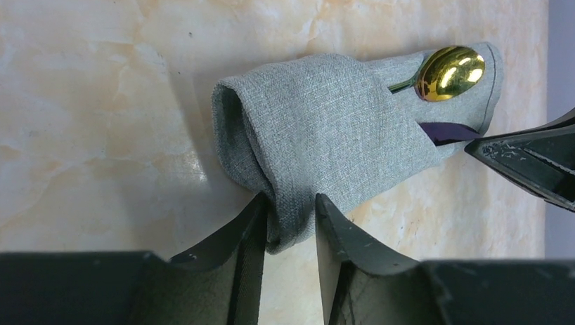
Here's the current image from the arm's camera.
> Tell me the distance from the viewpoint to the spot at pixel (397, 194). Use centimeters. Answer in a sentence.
The camera is separated from the spot at pixel (397, 194) by 23.7 cm.
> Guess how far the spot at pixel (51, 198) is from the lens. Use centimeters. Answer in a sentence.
The depth of the spot at pixel (51, 198) is 10.2 cm.
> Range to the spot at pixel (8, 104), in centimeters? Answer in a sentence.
The range from the camera to the spot at pixel (8, 104) is 9.3 cm.
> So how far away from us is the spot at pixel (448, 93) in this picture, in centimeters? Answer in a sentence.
The spot at pixel (448, 93) lies at roughly 22.4 cm from the camera.
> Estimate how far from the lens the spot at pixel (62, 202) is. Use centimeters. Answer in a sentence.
Along the camera's viewing axis, the spot at pixel (62, 202) is 10.3 cm out.
